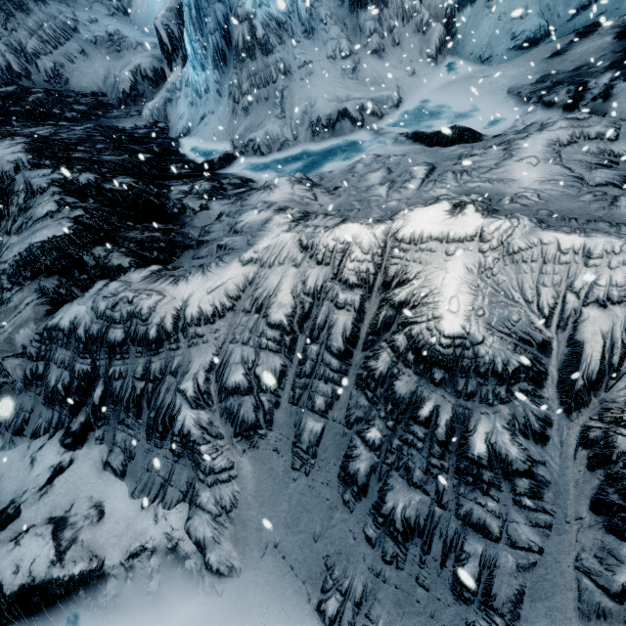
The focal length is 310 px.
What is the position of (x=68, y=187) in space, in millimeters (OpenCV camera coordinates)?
(-4864, -2505, 6238)

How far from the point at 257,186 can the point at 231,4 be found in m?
6.83

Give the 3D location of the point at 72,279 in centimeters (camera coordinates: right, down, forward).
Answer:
(-436, -61, 568)

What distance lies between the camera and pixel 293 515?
322cm

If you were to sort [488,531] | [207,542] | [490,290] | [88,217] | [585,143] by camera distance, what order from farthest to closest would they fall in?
[88,217] → [585,143] → [207,542] → [490,290] → [488,531]

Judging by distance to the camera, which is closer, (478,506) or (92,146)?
(478,506)

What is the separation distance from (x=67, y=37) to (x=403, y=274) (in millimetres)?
24512

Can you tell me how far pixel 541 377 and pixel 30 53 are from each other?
24934 millimetres

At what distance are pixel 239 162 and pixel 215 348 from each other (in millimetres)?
7395

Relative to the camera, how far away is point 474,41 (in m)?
9.24

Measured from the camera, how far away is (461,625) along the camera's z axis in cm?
238

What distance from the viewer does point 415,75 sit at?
9.44 metres

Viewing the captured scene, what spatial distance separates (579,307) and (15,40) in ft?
83.5

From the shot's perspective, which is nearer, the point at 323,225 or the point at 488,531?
the point at 488,531

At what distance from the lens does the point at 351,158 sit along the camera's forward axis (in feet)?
26.0

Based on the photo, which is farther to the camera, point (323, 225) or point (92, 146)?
point (92, 146)

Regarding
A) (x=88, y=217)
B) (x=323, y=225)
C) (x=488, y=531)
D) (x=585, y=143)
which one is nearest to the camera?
(x=488, y=531)

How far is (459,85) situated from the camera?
334 inches

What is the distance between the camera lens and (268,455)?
3.51m

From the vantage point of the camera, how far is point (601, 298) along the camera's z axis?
255 cm

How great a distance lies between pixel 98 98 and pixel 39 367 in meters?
17.2

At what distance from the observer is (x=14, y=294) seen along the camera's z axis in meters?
5.50

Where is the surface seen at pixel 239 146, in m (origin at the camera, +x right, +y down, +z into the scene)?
(-2.31, -5.22, 9.79)
